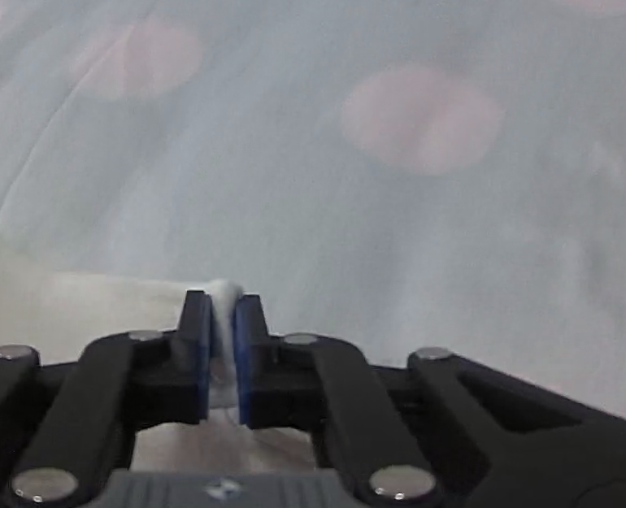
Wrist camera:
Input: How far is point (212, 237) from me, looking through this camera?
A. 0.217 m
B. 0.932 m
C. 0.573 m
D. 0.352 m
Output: A
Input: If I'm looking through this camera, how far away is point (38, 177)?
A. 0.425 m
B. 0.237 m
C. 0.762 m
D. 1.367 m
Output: B
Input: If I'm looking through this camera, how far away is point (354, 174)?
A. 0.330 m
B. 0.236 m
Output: B
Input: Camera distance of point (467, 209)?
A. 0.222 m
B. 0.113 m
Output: A
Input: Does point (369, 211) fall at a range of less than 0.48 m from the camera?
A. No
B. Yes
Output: B
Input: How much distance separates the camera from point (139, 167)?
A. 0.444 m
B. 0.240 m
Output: B
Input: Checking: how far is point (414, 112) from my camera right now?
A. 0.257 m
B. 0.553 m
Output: A
